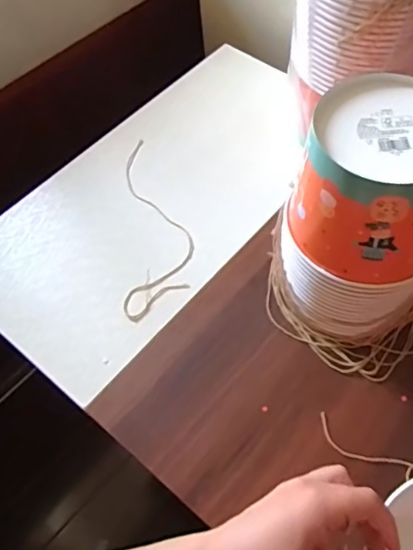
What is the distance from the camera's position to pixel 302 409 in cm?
57.1

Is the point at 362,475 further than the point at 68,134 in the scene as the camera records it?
No

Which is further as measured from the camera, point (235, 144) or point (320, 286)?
point (235, 144)

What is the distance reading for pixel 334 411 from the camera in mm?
565

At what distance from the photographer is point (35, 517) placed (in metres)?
1.270

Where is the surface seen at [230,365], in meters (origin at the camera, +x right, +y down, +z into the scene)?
(0.029, 0.103, 0.606)

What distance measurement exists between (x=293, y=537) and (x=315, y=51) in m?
0.504

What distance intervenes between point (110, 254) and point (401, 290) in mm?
366

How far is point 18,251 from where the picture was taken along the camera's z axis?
2.338 ft

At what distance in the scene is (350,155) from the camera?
43.4 cm

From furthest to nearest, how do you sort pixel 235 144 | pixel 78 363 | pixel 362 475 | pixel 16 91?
pixel 16 91
pixel 235 144
pixel 78 363
pixel 362 475

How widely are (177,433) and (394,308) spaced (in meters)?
0.264

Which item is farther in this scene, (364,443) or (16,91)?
(16,91)

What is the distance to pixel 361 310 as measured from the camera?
55.7cm

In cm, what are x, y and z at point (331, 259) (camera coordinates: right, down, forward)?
(12.1, -1.5, 50.4)

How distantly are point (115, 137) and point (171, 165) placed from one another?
10.6 centimetres

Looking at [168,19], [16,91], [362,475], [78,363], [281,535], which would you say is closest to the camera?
[281,535]

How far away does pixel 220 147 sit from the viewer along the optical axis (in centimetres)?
77.2

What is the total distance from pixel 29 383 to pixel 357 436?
3.624ft

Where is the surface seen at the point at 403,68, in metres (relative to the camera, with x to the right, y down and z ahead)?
(0.212, -0.223, 0.551)

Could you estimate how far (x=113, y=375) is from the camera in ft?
2.003

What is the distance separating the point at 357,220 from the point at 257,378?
8.97 inches

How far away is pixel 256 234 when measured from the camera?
691 millimetres
